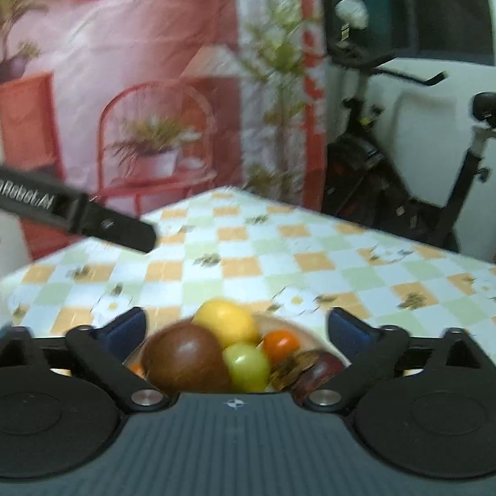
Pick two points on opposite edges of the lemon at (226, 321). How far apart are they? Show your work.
Real span: about 5.3 cm
Opposite edges: (204, 303), (251, 342)
Apparent span = sqrt((251 - 204)^2 + (342 - 303)^2) = 61 px
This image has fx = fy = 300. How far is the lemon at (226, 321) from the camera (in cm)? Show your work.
Depth = focal length * real span / apparent span = 300 * 5.3 / 61 = 26.1 cm
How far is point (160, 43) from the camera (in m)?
0.790
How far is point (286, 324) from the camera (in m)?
0.276
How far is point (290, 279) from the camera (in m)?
0.387
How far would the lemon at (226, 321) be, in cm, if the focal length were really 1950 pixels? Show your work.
Depth = focal length * real span / apparent span = 1950 * 5.3 / 61 = 169.4 cm
